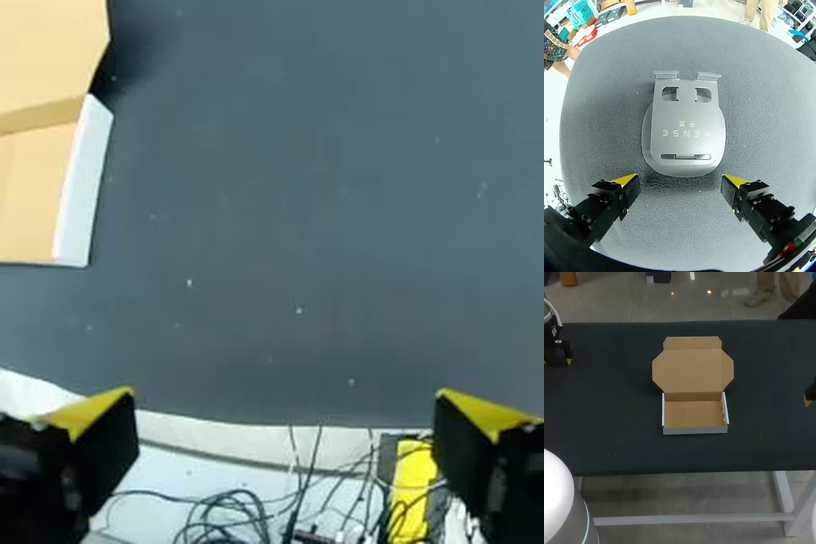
how far apart the box at [23, 105] and the point at [165, 524]
Answer in centimeters. Roughly is fine. Answer in JSON.
=> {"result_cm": 105}
What's the depth to the point at [281, 85]? Answer in centimeters. Roughly is fine. Answer in JSON.
=> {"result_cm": 32}
Please report the distance between the lens and the box at [23, 105]. Answer in centimeters. Roughly is fine. Answer in JSON.
=> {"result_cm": 34}
Checking: how far is the point at [165, 524] from my camera right now? Answer in centimeters. Roughly is fine. Answer in JSON.
=> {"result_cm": 98}
Distance of the point at [299, 112] from the lens? Answer in centimeters. Roughly is fine. Answer in JSON.
=> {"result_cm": 32}
Straight-line distance, the point at [281, 85] to the point at [231, 129]? Answer in centimeters. Roughly is fine. Answer in JSON.
=> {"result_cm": 5}
In this picture, how far from the camera is the point at [448, 175]? Answer in centimeters. Roughly is fine. Answer in JSON.
=> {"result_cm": 29}
How far is the point at [231, 129] from me, looking through this camera? Answer in centimeters. Roughly is fine. Answer in JSON.
=> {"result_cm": 33}
